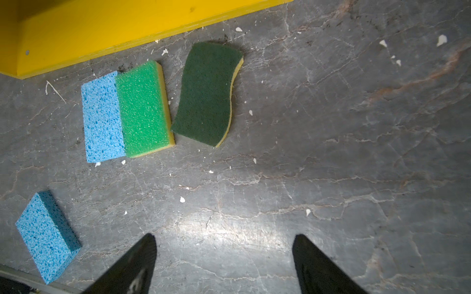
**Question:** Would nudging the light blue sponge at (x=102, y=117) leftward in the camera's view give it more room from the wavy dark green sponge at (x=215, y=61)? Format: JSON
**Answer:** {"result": "yes"}

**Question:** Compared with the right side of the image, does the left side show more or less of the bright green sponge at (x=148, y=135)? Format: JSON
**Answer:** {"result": "more"}

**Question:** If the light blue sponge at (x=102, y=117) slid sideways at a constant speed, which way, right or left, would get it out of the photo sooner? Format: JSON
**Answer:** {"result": "left"}

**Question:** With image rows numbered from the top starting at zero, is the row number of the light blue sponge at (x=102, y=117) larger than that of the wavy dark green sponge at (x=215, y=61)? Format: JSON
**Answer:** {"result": "yes"}

